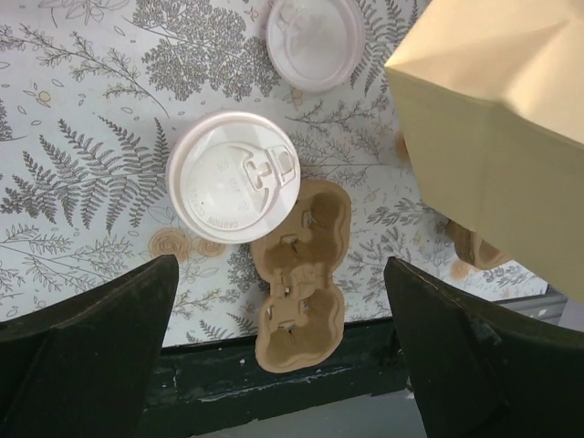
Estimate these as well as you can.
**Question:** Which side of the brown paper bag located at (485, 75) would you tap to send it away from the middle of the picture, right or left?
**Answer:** Left

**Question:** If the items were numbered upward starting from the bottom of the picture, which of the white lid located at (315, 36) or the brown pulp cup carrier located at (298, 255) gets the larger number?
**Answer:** The white lid

